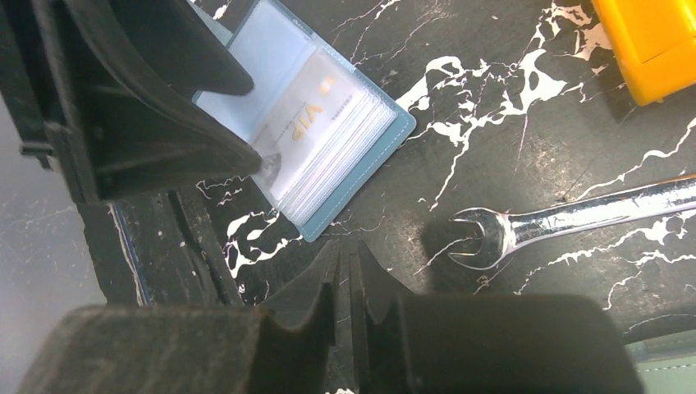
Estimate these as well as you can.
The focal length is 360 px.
1. depth check: the spot at pixel column 605, row 338 vs the spot at pixel column 134, row 252, which is farther
spot at pixel column 134, row 252
2. Give me the range from the camera to the spot at pixel column 520, row 178. [inches]
7.5
3. Is the camera more than 10 inches away from the spot at pixel column 591, row 55?
no
4. Any idea how far the spot at pixel column 231, row 250 is from the spot at pixel column 134, row 252, in inches?
4.6
